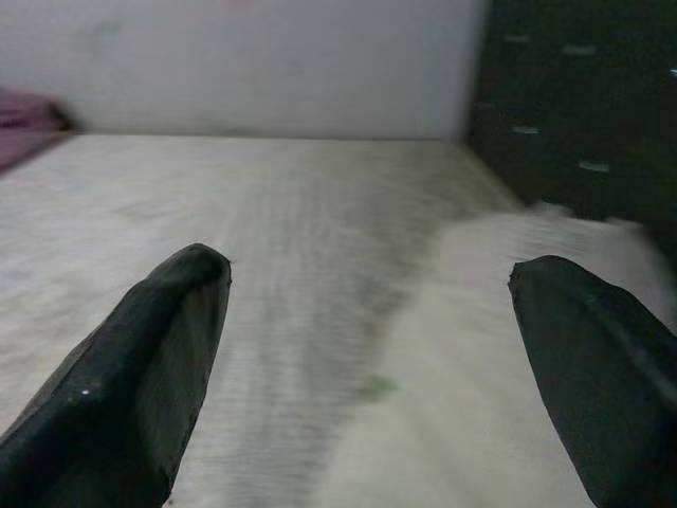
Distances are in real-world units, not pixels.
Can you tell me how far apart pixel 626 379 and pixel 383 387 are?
0.37 meters

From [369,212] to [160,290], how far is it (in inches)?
35.16

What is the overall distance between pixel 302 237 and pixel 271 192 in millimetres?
219

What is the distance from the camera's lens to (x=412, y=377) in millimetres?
412

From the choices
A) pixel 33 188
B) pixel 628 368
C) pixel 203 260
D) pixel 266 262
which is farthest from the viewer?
pixel 33 188

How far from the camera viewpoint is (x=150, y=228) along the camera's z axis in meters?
0.86

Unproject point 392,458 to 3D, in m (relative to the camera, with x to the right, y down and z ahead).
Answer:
(0.045, 0.168, 0.352)

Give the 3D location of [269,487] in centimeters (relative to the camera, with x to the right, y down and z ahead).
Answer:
(-6.9, 23.7, 43.7)

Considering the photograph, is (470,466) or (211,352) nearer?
(211,352)

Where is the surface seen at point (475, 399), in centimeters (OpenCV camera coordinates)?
(11.7, 12.4, 36.6)

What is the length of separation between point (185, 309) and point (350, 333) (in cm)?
57.2

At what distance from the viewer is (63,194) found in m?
0.98

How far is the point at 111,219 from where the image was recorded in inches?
34.87

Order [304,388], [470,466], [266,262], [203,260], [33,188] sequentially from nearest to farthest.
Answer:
[203,260]
[470,466]
[304,388]
[266,262]
[33,188]

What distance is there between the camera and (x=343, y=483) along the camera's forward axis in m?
0.36

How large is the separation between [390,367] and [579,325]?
379mm

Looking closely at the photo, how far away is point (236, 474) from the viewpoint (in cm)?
44.7

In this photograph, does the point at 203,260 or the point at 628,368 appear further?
the point at 203,260

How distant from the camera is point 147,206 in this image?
3.065 feet

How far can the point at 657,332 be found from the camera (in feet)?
0.22

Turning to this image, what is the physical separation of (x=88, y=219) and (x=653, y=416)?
1.00m

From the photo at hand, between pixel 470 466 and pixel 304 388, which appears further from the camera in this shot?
pixel 304 388

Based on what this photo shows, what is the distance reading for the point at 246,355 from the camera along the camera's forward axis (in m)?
0.59
